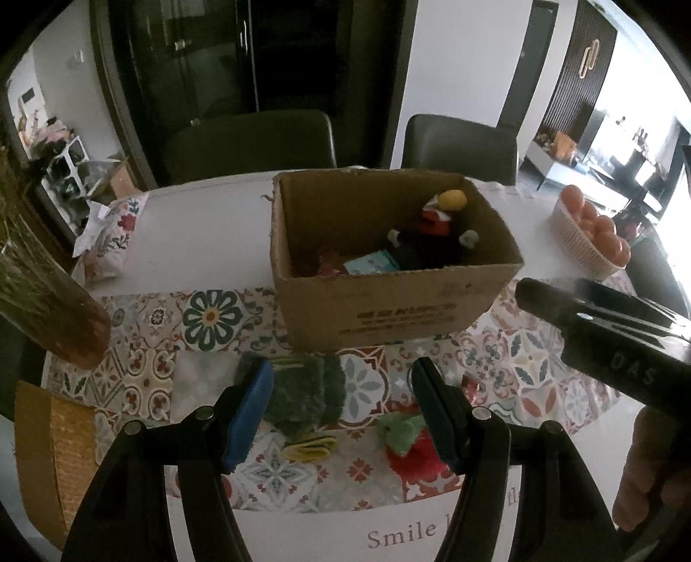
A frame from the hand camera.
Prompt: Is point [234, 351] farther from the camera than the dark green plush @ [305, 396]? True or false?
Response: true

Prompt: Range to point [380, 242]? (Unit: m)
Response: About 0.372 m from the camera.

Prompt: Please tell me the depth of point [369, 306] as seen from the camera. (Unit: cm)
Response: About 23.0 cm.

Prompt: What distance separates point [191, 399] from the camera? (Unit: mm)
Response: Around 275 mm.

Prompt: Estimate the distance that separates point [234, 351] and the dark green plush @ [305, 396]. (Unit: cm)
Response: The distance is about 11.7 cm.

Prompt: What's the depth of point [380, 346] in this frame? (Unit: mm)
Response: Maybe 328 mm.

